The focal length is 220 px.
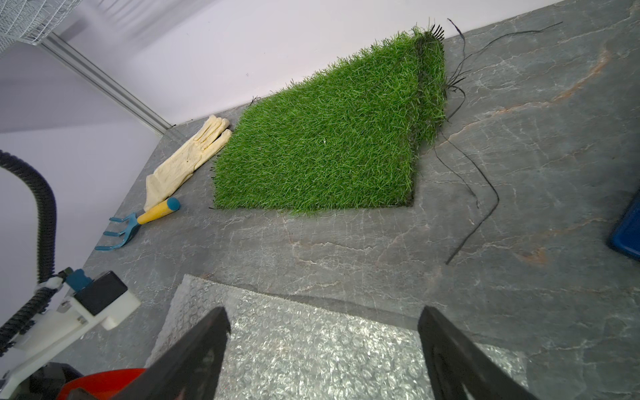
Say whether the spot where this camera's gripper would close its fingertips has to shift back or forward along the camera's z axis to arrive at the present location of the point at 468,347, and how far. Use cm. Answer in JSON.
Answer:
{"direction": "back", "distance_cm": 2.4}

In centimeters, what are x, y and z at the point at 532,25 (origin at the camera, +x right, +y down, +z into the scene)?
(26.3, -19.6, 27.8)

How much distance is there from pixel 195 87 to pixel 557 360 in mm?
735

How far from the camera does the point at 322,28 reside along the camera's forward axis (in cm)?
39.1

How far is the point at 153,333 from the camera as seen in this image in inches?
12.59

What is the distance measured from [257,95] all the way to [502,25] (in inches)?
18.46

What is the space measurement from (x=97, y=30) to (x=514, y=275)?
83.3 centimetres

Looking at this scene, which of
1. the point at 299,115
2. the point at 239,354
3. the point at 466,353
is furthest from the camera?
the point at 299,115

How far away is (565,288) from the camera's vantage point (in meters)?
0.160

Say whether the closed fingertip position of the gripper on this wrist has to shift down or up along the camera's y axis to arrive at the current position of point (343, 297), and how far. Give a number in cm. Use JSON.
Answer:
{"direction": "down", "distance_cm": 4.6}

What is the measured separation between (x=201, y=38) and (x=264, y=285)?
47.9 cm

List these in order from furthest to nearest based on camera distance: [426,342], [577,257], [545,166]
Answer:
[545,166] > [577,257] > [426,342]

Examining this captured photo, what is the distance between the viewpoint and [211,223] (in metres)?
0.376

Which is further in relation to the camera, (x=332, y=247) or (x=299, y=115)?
(x=299, y=115)

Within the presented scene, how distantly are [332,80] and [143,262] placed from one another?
17.59 inches

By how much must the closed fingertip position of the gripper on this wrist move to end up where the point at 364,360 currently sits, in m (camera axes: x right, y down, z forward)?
(0.036, 0.083, 0.099)

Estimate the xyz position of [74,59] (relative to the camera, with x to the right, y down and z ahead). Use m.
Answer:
(-0.611, -0.311, 0.552)

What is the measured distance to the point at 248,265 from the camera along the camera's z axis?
30.1 cm

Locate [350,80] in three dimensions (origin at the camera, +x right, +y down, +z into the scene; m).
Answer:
(0.039, -0.143, 0.301)

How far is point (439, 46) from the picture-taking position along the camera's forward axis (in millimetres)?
278

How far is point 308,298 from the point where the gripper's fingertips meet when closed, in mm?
157

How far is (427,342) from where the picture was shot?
9.1 centimetres

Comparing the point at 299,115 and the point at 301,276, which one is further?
the point at 299,115

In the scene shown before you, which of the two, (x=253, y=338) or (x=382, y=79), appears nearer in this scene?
(x=253, y=338)

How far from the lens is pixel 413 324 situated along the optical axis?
0.190m

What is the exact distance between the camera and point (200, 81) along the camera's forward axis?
554mm

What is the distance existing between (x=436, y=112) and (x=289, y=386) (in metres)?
0.300
